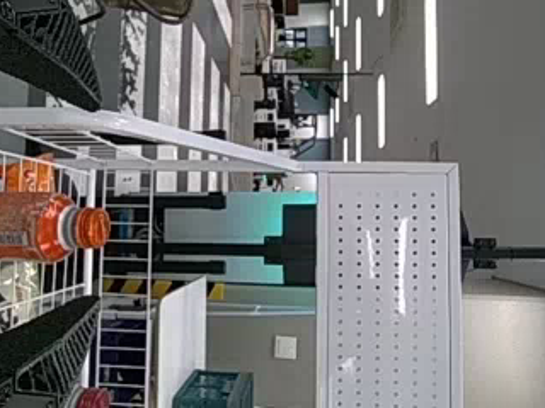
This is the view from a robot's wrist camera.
Measure how far pixel [520, 87] and the orange bottle at [9, 225] are from each other. I need it in metres. Round it. Format: JSON
Answer:
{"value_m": 3.1}
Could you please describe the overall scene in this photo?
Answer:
The photo is turned on its side and shows an indoor space with a white wire rack and a perforated white panel in the foreground. Dark, textured gripper fingers reach in from one edge near a bottle on the rack. Behind the rack is a large room with long ceiling lights and some furniture in the distance.
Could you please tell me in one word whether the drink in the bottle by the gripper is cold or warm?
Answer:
Unknown
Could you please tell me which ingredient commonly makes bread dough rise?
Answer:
Yeast
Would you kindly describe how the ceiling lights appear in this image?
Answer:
They appear as bright, overexposed white strips.
